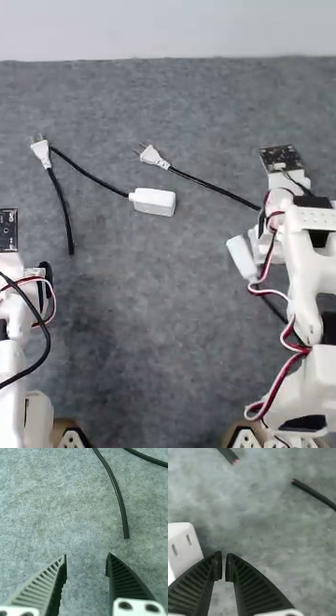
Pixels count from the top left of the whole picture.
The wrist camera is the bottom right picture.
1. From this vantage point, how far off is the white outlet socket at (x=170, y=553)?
The white outlet socket at (x=170, y=553) sits about 93 millimeters away.
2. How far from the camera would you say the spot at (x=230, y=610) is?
About 139 millimeters from the camera.
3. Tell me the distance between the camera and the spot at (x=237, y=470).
I'd estimate 110 millimeters.
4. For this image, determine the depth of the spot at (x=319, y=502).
Maybe 120 millimeters.
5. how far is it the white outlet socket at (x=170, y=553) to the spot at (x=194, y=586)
I get 21 millimeters.
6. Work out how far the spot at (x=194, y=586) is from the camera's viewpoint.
Estimated at 92 millimeters.
